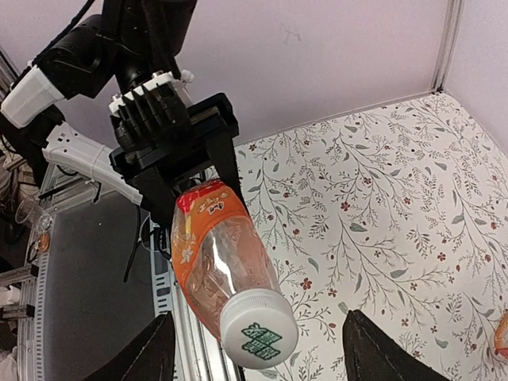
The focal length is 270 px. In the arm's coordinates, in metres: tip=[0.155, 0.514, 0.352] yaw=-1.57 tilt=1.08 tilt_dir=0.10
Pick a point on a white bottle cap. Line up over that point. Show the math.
White bottle cap: at (258, 323)
Going straight down, the gripper lands at: (258, 327)
Offset right in the image ≈ 0.002 m
Offset up in the image ≈ 0.000 m
Image right, in the arm's axes = (cos(yaw), sin(yaw)) = (cos(-1.57), sin(-1.57)) = (0.001, -1.000)
Image up, in the arm's axes = (-sin(yaw), cos(yaw)) = (1.000, 0.001)
Move = offset right × image right + offset up × image up = 0.002 × (0.001, -1.000) + 0.000 × (1.000, 0.001) = (0.000, -0.002) m
Goal = tip + move = (0.155, 0.514) + (0.000, -0.002) = (0.155, 0.512) m
Distance to move = √(0.000² + (-0.002)²) = 0.002 m
Lined up already (within 0.02 m)? 0.002 < 0.02, so yes
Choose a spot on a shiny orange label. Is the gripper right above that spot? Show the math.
Shiny orange label: at (210, 202)
Going straight down, the gripper lands at: (258, 327)
Offset right in the image ≈ -0.029 m
Offset up in the image ≈ 0.071 m
Image right, in the arm's axes = (cos(yaw), sin(yaw)) = (cos(-1.57), sin(-1.57)) = (0.001, -1.000)
Image up, in the arm's axes = (-sin(yaw), cos(yaw)) = (1.000, 0.001)
Move = offset right × image right + offset up × image up = -0.029 × (0.001, -1.000) + 0.071 × (1.000, 0.001) = (0.071, 0.029) m
Goal = tip + move = (0.155, 0.514) + (0.071, 0.029) = (0.226, 0.543) m
Distance to move = √(0.071² + 0.029²) = 0.077 m
Lined up (within 0.02 m)? 0.077 ≥ 0.02, so no
